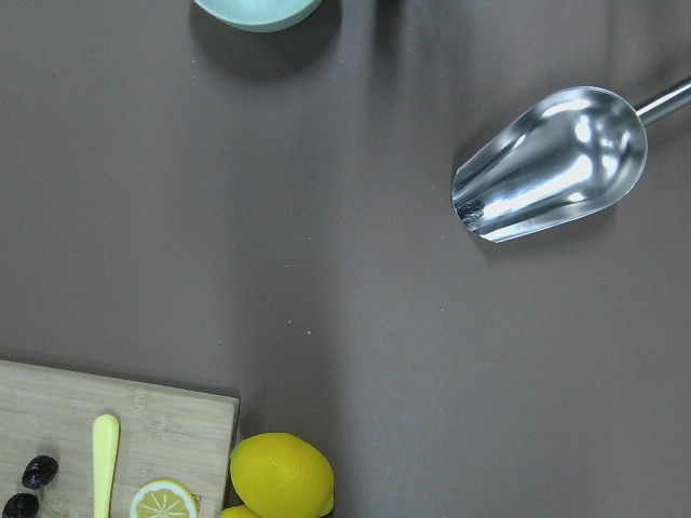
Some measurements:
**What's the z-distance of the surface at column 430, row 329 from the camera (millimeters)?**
Roughly 435 mm.

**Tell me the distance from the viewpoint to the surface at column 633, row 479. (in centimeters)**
Close to 42.4 cm.

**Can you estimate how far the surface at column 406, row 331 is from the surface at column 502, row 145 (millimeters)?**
Just about 176 mm.

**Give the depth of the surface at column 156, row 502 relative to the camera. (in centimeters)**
The depth is 43.1 cm.

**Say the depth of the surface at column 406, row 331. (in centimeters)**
Depth: 43.6 cm.

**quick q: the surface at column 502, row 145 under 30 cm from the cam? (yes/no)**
no

